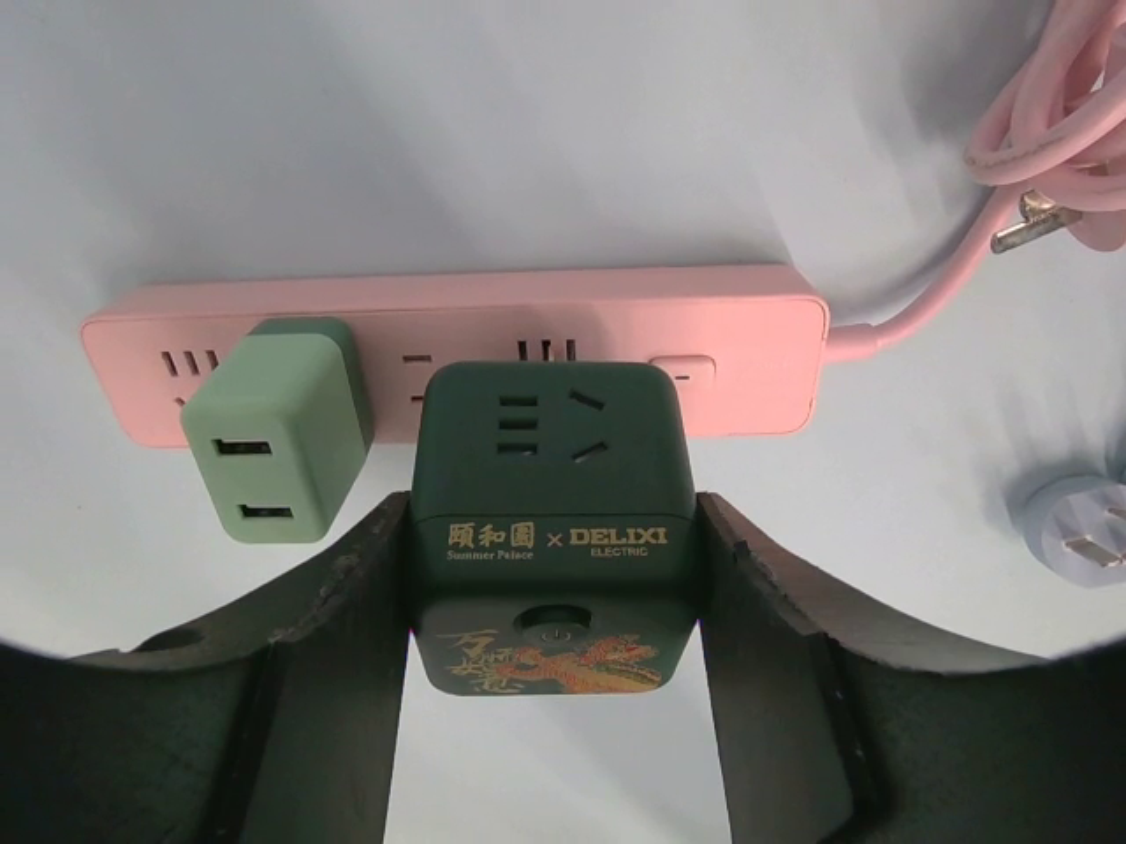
After a horizontal flip of the picture, which one should I tell a viewer is the leftmost, the light green adapter or the pink power strip? the pink power strip
Suppose you list the objects from nearest to farthest relative to the camera. Is the dark green cube-shaped plug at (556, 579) listed earlier than the pink power strip? yes
Cutting away the image from the bottom up, is the dark green cube-shaped plug gone before the light green adapter? yes
If the pink power strip and the dark green cube-shaped plug traded places in a tray, with the dark green cube-shaped plug moving to where the pink power strip is, which way in the image would the dark green cube-shaped plug move, left or right? right
With scissors working down from the picture's top, which of the pink power strip or the dark green cube-shaped plug do they reach first? the pink power strip
If the light green adapter is tapped gently on its left side as the camera sees it, so it shifts a bit, are the dark green cube-shaped plug and the light green adapter further apart or closer together afterwards? closer together
